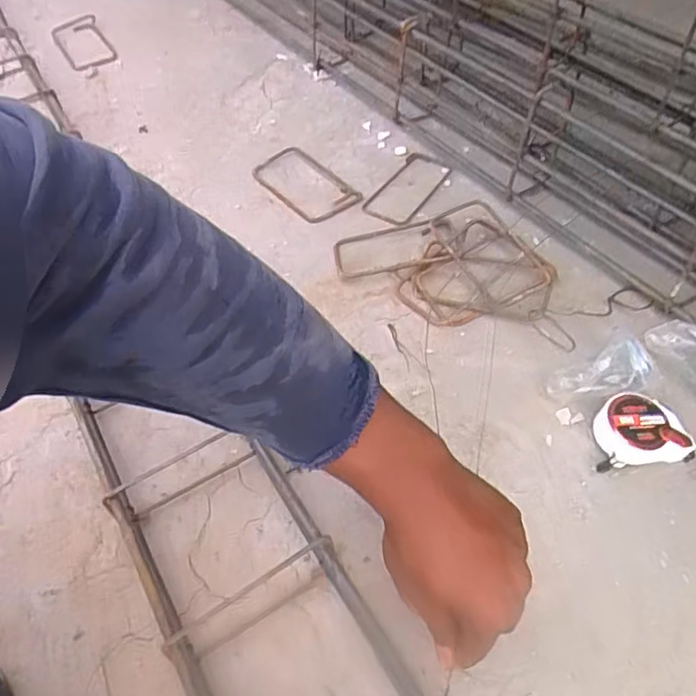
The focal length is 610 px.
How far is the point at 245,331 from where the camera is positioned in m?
0.29

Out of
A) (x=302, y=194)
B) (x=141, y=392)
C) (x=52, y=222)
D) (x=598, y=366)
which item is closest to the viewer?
(x=52, y=222)

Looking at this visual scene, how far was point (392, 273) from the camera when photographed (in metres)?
0.73

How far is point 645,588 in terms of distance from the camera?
0.51 m

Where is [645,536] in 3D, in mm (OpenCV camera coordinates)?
(262, 166, 533)

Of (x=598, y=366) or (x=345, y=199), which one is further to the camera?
(x=345, y=199)

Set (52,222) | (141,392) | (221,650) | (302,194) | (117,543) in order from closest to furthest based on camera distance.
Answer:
(52,222) → (141,392) → (221,650) → (117,543) → (302,194)

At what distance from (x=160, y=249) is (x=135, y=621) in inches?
14.87

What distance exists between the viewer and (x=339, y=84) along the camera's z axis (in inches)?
40.17

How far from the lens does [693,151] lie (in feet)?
2.17

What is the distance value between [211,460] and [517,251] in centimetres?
43.1

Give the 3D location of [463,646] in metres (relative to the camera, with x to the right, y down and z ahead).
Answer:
(0.074, 0.193, 0.391)

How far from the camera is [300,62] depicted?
1.04m

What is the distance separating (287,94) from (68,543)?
0.77m

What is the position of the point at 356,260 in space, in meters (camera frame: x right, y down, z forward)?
(0.011, -0.109, 0.751)

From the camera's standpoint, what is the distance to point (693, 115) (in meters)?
0.64

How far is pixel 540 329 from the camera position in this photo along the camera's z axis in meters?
0.67

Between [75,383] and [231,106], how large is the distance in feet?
2.53

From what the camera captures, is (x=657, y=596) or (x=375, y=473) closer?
(x=375, y=473)

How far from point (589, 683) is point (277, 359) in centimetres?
37.0

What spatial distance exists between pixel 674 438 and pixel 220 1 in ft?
3.92

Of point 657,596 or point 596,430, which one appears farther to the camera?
point 596,430

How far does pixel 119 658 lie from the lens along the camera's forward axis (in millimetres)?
493
